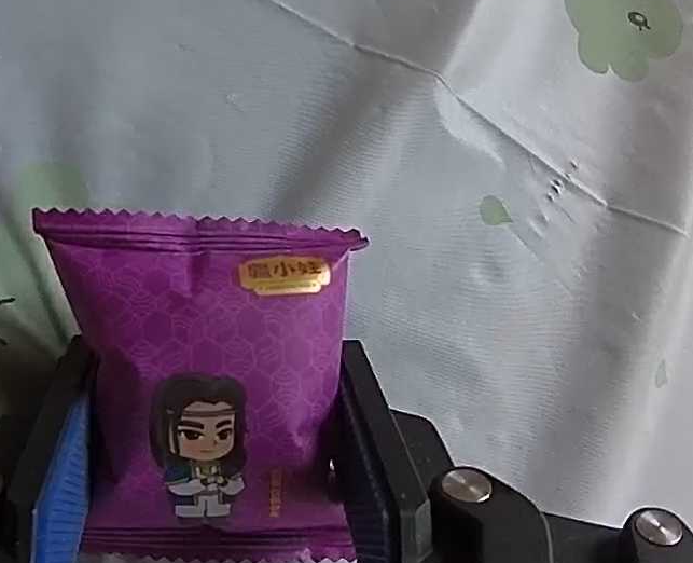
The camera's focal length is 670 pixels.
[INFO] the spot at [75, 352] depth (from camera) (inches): 4.1
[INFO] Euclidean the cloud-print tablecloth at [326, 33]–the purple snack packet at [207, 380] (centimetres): 9.5
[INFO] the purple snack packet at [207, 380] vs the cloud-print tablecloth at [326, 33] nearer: purple snack packet
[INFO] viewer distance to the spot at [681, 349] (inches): 6.3
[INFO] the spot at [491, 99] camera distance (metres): 0.163
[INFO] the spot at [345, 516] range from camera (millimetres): 110
